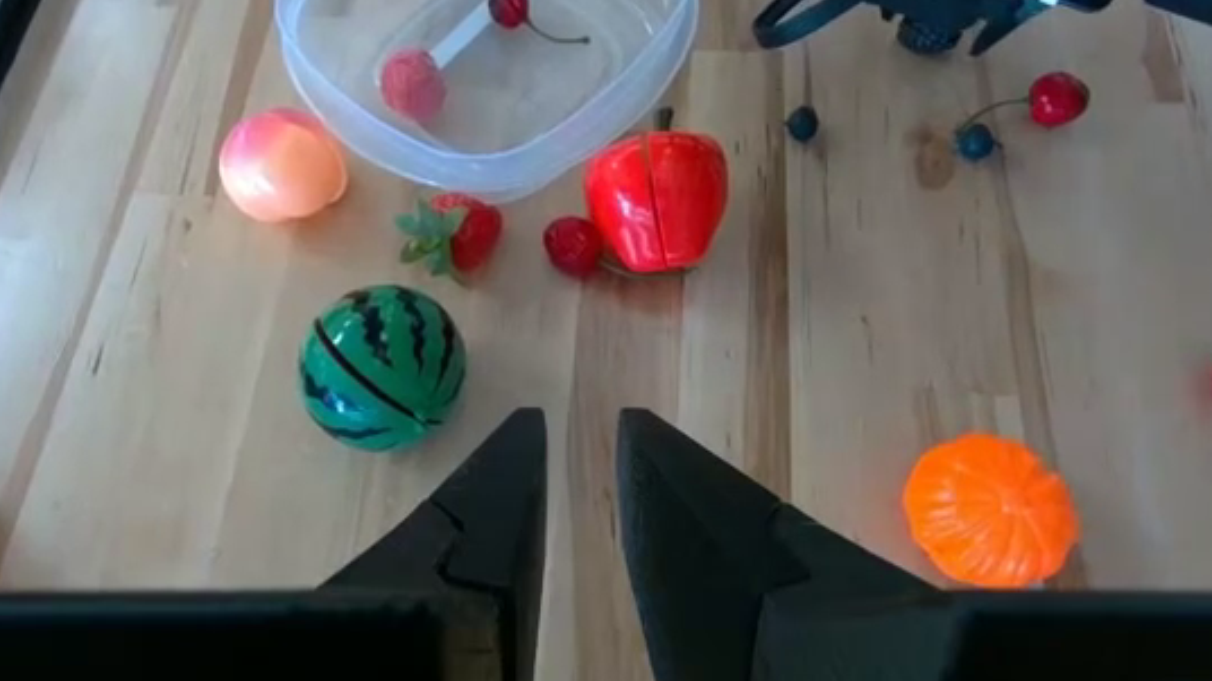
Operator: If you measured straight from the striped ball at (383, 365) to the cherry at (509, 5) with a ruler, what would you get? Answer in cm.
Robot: 20.8 cm
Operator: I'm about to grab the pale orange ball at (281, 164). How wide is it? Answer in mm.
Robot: 52 mm
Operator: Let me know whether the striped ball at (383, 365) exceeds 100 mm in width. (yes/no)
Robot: no
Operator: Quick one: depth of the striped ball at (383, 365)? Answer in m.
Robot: 0.250 m
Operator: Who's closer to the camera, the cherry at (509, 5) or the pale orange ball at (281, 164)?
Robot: the pale orange ball
